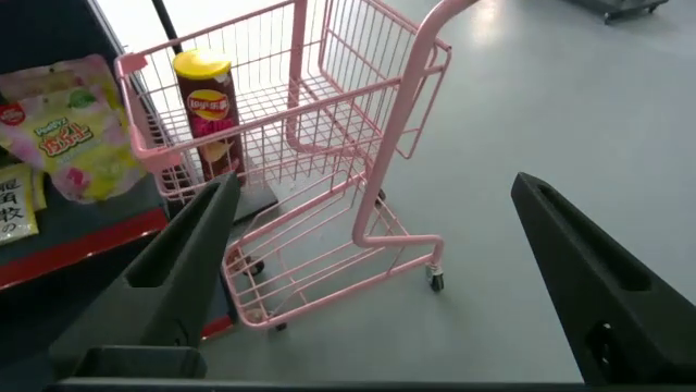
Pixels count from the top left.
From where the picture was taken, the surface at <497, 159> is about 149.5 centimeters away.
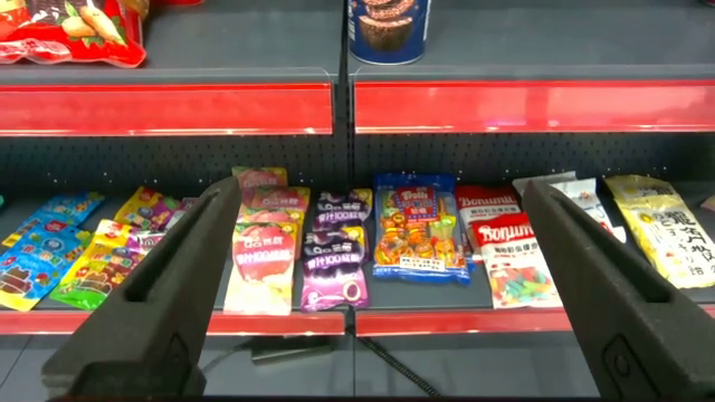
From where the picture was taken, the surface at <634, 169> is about 76.7 centimeters away.
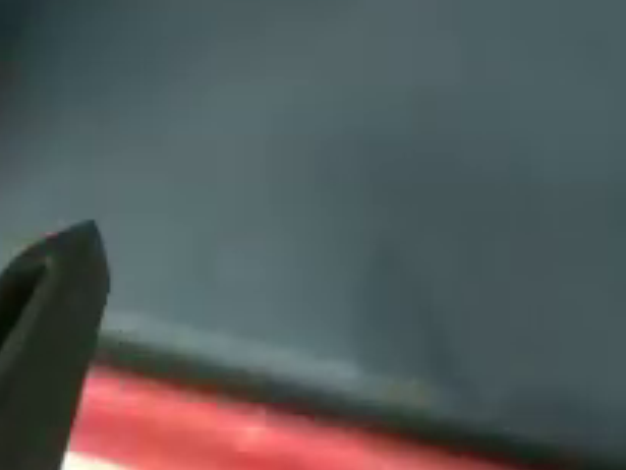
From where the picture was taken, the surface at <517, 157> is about 20.7 centimeters away.
